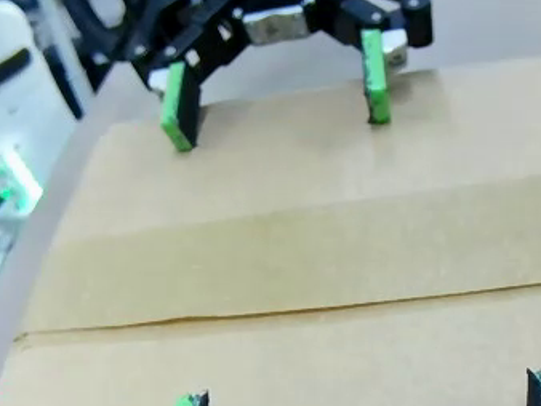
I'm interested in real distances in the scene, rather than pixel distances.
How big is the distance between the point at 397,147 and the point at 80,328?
141 millimetres

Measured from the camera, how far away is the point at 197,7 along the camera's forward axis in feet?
0.966

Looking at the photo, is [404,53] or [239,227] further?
[404,53]

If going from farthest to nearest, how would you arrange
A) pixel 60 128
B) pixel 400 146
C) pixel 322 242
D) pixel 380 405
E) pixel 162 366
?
pixel 60 128 > pixel 400 146 > pixel 322 242 > pixel 162 366 > pixel 380 405

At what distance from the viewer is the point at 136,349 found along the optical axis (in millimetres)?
177

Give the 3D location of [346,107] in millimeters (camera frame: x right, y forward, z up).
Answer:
(34, 266, 44)

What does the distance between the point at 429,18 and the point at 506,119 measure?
5.9 cm

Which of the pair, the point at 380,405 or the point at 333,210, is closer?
the point at 380,405

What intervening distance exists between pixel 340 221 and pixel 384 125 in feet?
0.205

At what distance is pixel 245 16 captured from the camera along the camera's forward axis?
0.286 m

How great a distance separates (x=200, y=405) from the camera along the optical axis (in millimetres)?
128

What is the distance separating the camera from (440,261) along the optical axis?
176mm

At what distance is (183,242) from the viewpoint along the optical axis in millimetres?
217

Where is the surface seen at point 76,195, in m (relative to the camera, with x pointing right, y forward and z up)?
(-0.091, 0.264, 0.005)

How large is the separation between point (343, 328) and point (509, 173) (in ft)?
0.313

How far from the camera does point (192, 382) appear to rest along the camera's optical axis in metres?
0.163

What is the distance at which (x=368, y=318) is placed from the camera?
166mm

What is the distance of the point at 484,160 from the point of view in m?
0.218

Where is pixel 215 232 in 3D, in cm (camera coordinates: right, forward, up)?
(-2.1, 21.7, -1.1)

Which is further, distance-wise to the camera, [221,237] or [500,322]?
[221,237]

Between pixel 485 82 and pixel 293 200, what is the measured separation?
4.48 inches

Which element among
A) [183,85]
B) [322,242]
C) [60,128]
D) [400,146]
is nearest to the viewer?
[322,242]
